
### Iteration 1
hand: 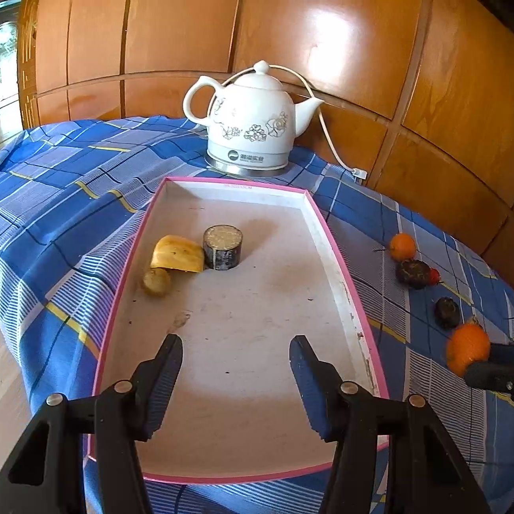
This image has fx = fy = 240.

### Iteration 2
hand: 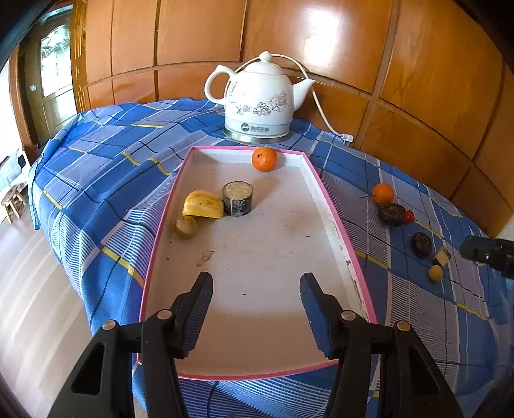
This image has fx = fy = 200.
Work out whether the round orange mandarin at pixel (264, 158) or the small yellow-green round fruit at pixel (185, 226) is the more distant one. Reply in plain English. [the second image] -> The round orange mandarin lies farther out.
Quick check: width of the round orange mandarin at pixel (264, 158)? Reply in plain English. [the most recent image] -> Approximately 39 mm.
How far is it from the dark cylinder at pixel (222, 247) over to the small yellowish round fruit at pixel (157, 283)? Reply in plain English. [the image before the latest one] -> It comes to 63 mm.
